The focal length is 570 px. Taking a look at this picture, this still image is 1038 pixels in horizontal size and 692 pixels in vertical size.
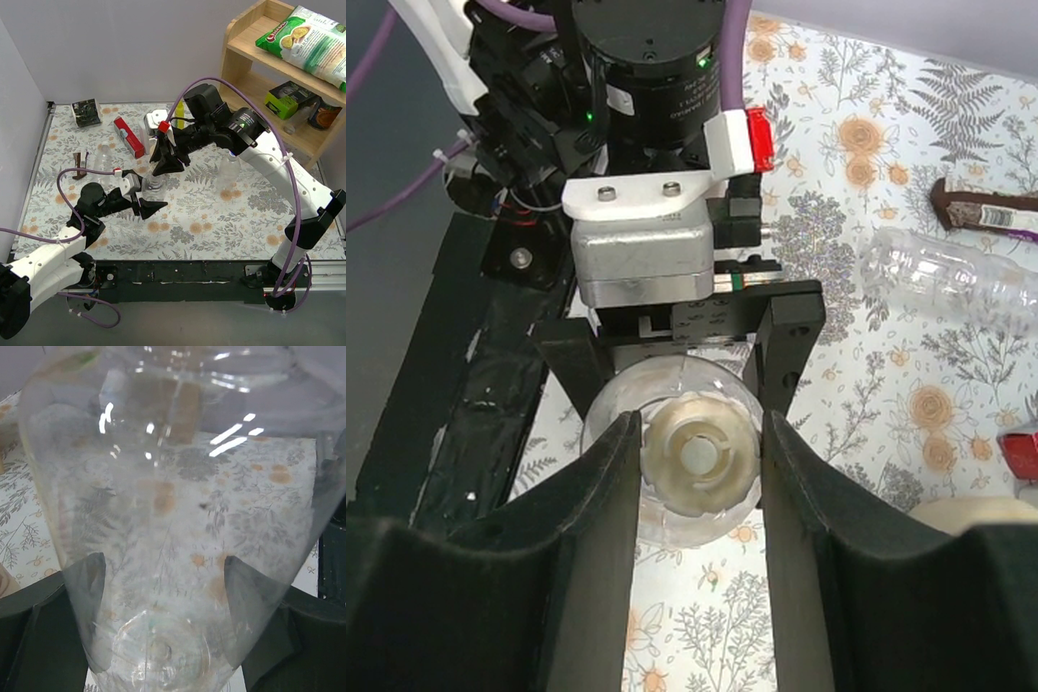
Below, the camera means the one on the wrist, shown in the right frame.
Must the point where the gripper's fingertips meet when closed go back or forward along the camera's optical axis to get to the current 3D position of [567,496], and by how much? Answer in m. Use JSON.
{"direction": "back", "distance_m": 0.059}

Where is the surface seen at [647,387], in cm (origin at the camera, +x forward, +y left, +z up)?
(19.5, 1.5, -1.4)

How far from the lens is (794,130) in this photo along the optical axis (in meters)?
0.570

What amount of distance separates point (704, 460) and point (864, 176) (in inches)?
19.26

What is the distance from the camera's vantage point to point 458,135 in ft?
1.797

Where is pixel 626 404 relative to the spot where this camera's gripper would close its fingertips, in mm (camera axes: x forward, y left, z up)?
(45, 25, 1)

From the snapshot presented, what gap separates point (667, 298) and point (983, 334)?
440mm

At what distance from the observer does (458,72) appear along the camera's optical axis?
0.380 metres

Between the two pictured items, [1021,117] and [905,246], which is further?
[1021,117]

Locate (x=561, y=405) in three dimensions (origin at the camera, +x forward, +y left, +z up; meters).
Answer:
(0.490, 0.112, -0.052)

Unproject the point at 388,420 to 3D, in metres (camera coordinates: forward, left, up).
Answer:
(0.485, 0.258, -0.063)

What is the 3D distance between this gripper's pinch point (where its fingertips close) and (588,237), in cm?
6.2

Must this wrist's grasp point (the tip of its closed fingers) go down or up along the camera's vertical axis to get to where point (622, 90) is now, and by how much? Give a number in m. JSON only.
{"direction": "up", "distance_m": 0.116}

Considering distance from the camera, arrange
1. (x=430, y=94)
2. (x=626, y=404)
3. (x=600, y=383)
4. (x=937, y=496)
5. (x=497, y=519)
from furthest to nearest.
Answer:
1. (x=430, y=94)
2. (x=937, y=496)
3. (x=600, y=383)
4. (x=626, y=404)
5. (x=497, y=519)

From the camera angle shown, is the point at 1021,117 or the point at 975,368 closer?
the point at 975,368

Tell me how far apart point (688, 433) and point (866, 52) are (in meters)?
0.596

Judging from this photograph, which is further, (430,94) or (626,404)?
(430,94)

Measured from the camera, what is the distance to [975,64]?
604 millimetres

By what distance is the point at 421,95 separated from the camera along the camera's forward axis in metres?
0.571

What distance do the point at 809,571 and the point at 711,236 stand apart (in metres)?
0.111

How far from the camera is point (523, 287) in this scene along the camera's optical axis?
52.1 cm

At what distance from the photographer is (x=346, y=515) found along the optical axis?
464 mm

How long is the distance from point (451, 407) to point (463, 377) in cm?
2.8

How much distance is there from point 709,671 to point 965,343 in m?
0.358

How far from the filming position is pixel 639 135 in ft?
0.776

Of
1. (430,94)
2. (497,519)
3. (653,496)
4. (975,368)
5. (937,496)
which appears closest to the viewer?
(497,519)

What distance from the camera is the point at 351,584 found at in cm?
3.3
